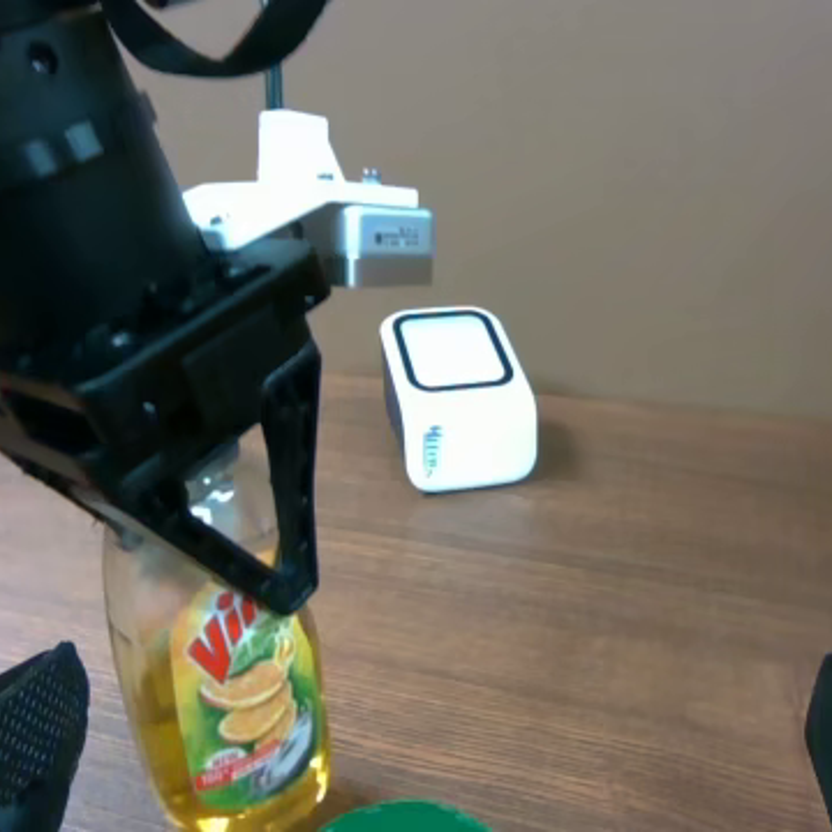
Robot, how far are your fingertips from the bottle? Roughly is fine.
Answer:
Looks like 14 cm.
